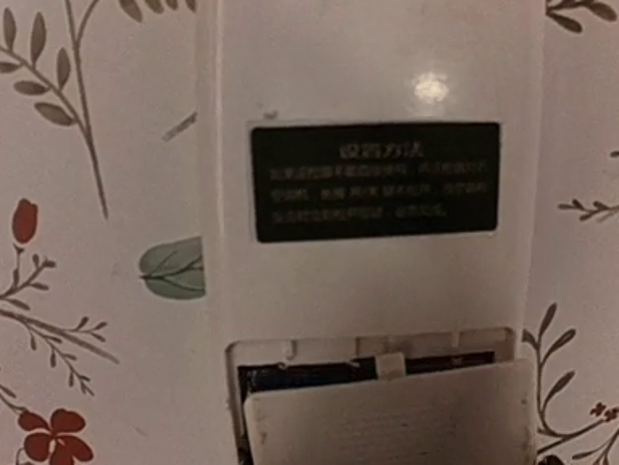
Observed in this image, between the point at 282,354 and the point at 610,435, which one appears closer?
the point at 282,354

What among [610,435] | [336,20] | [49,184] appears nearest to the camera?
[336,20]

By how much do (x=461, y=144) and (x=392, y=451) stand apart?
50 mm

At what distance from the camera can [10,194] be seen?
96mm

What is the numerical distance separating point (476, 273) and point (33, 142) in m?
0.082

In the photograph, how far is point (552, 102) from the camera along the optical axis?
0.315ft

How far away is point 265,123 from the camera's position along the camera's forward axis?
0.250ft

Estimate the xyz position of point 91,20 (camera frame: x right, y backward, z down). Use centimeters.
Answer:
(-4.0, -8.9, -3.7)

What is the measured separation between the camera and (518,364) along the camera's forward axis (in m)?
0.084

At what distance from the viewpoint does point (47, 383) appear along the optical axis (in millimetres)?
106

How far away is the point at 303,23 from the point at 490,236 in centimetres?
4.2

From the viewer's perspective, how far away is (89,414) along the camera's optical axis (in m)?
0.108

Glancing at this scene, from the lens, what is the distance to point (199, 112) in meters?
0.094

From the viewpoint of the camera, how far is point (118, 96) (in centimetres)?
9.3

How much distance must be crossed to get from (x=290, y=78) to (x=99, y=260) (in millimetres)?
53

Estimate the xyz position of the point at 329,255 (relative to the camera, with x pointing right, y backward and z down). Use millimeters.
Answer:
(3, -81, 3)

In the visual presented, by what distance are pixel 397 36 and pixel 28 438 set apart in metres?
0.113

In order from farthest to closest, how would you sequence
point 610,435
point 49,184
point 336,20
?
1. point 610,435
2. point 49,184
3. point 336,20

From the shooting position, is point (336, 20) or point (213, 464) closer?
point (336, 20)

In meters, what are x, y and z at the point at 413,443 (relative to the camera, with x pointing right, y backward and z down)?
(0.016, -0.084, 0.034)

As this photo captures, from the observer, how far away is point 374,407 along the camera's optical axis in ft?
0.275

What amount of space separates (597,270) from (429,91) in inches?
2.39

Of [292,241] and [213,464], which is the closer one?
[292,241]
